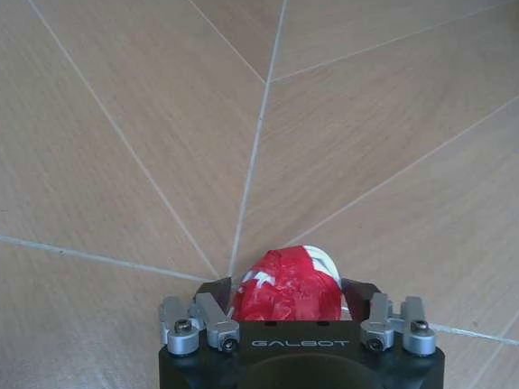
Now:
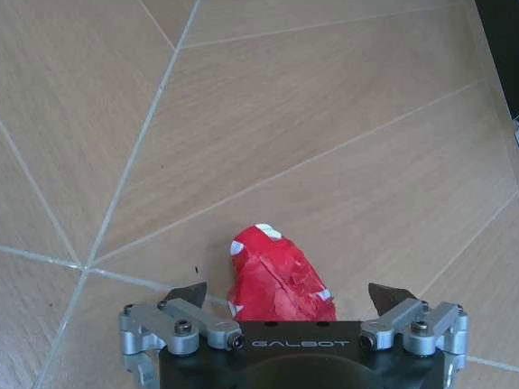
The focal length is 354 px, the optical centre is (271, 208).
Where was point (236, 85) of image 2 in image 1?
[323, 109]
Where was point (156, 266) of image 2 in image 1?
hidden
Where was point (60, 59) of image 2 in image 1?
[177, 105]
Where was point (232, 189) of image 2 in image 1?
[336, 205]
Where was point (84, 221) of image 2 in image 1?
[218, 244]
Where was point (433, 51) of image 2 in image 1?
[503, 50]
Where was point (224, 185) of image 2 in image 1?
[329, 202]
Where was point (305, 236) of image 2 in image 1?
[409, 244]
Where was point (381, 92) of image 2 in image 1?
[457, 98]
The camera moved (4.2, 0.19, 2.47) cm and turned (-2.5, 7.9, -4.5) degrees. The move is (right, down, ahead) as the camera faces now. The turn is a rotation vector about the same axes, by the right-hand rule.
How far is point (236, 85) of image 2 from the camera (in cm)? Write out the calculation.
In image 1: (323, 109)
Lens distortion: small
Without the rotation = (323, 109) rotated by (2.5, -7.9, 4.5) degrees = (282, 96)
Shift in x = 282 - 236 = 46 px
Pixels from centre = 282 - 271 = 11 px
Depth = (focal length * move right - pixels from centre * move ahead) / shift = (354 * 4.2 - 11 * 2.47) / 46 = (1486.8 - 27.17) / 46 = 1459.63 / 46 = 31.7 cm
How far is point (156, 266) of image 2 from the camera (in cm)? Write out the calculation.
In image 1: hidden, so can't triangulate
Depth ≈ 21.6 cm
